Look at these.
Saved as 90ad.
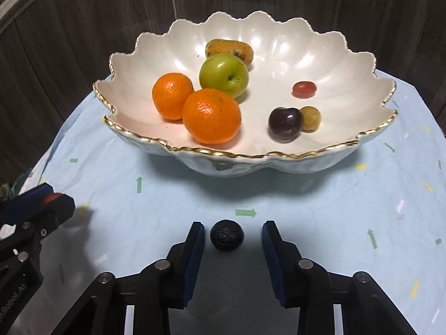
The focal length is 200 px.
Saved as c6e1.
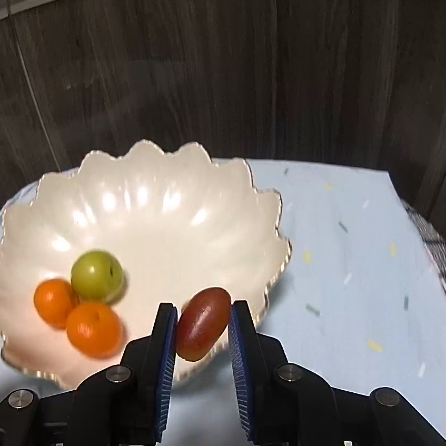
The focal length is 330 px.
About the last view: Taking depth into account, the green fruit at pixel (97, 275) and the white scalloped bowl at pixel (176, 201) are 0.134 meters apart.
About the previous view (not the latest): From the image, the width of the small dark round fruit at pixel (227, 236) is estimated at 0.021 meters.
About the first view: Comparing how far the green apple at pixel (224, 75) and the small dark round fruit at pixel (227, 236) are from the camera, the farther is the green apple.
